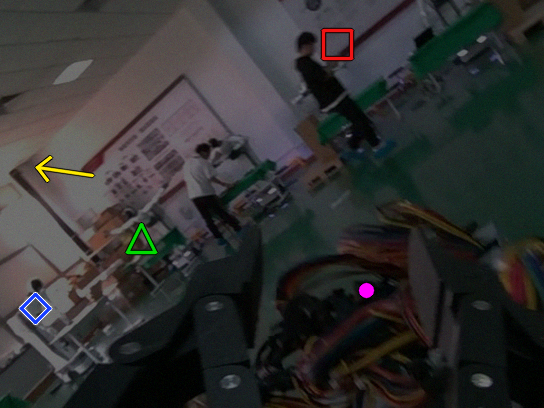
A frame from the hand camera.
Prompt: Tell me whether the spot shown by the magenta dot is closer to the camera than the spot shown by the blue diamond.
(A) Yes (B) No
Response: (A) Yes

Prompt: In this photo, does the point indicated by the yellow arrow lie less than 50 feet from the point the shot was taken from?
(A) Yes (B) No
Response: (A) Yes

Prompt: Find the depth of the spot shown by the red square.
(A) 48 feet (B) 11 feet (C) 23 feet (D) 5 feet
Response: (C) 23 feet

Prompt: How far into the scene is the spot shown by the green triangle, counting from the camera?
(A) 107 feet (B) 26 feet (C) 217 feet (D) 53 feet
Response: (B) 26 feet

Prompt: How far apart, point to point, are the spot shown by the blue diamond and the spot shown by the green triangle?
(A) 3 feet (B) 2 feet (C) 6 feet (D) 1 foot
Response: (C) 6 feet

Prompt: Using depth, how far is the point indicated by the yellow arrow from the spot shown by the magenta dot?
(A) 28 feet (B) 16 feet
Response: (A) 28 feet

